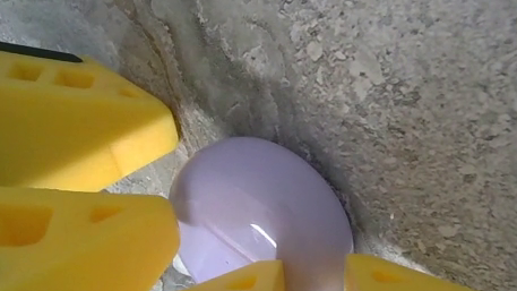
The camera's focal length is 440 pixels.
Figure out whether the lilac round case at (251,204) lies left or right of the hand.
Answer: Left!
